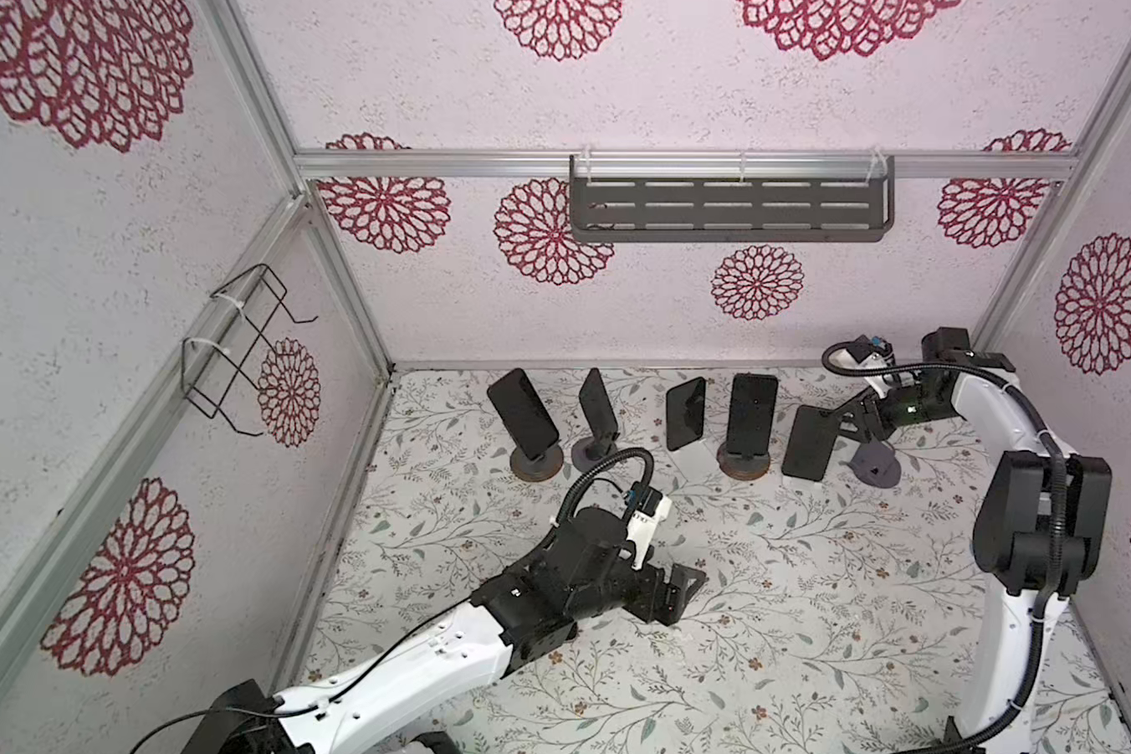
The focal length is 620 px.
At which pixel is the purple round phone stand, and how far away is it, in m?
(586, 453), 1.089 m
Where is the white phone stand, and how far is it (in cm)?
(698, 465), 108.5 cm
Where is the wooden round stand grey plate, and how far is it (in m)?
(743, 468), 1.081 m
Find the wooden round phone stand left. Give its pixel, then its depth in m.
(528, 469), 1.062 m
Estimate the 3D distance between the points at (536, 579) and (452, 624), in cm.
10.7
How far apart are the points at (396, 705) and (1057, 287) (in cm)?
113.1
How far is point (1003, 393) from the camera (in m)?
0.697
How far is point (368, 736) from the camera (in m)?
0.467
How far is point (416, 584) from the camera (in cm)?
94.4
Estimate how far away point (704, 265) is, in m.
1.120
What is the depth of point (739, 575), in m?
0.954
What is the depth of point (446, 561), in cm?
96.6
